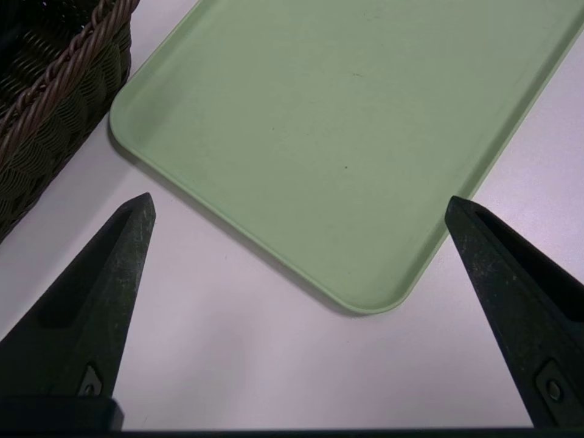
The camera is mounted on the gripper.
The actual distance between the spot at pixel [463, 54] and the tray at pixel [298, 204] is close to 183mm.
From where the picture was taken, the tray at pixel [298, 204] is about 297mm away.
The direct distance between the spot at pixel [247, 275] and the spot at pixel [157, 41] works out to 216mm.
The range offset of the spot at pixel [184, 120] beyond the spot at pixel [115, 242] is 219mm.
